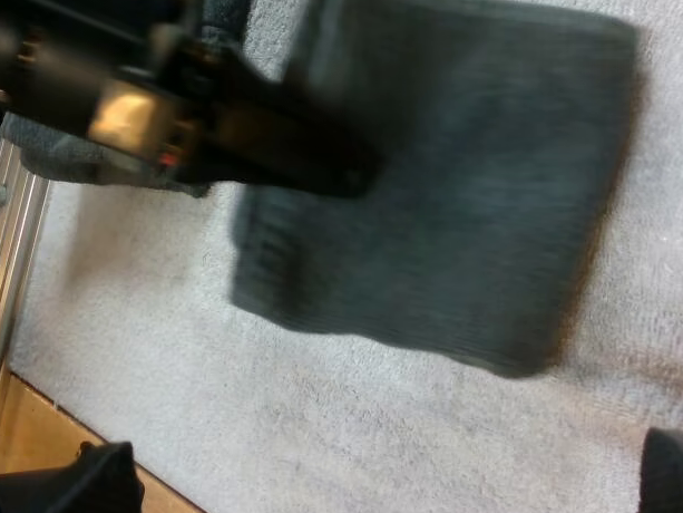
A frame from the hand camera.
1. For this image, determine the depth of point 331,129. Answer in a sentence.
From the lens, point 331,129 is about 12in away.
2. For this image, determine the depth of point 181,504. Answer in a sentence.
From the lens, point 181,504 is about 18in away.
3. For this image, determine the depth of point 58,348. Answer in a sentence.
From the lens, point 58,348 is about 23in away.
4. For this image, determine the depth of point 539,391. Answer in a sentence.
From the lens, point 539,391 is about 12in away.
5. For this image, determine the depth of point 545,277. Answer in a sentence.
From the lens, point 545,277 is about 12in away.
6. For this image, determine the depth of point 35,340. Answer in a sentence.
From the lens, point 35,340 is about 24in away.
